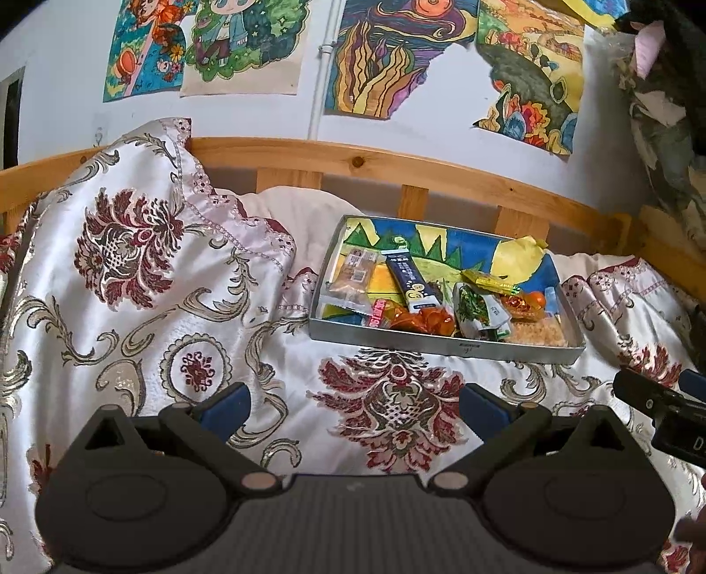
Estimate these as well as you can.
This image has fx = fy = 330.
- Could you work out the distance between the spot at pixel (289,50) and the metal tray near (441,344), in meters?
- 0.586 meters.
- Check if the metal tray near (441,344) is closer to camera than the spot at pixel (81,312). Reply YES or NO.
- NO.
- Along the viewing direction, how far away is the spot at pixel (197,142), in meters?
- 0.507 meters.
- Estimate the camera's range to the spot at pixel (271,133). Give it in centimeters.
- 56.0 centimeters.
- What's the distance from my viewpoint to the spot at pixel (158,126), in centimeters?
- 40.0 centimeters.
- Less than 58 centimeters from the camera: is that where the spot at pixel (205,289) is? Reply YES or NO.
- YES.
